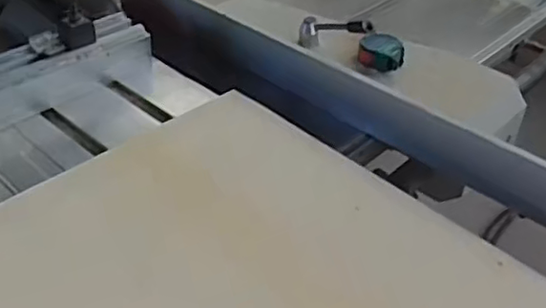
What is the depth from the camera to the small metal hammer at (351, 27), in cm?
96.2
